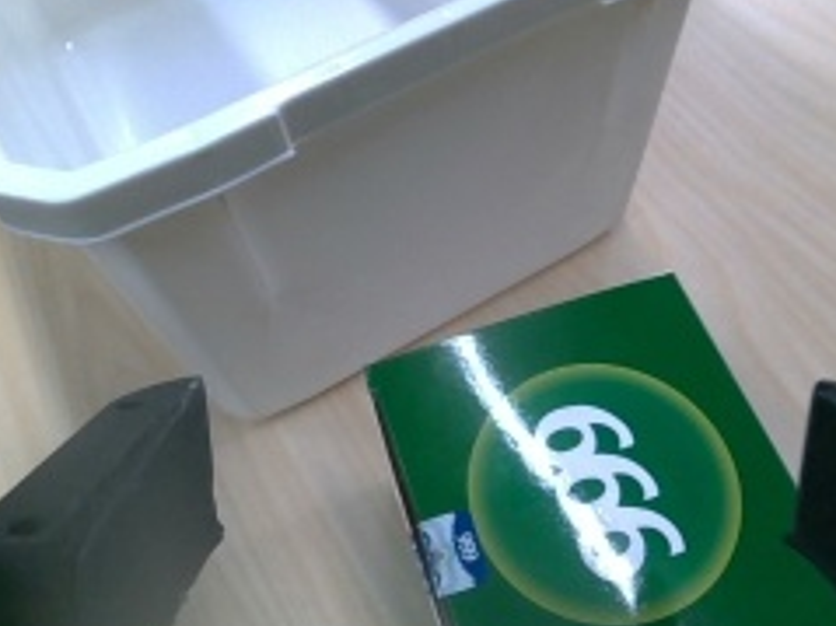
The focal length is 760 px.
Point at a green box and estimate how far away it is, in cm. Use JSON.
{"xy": [599, 494], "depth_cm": 15.1}
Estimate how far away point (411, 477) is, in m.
0.15
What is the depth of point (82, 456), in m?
0.08
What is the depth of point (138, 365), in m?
0.26
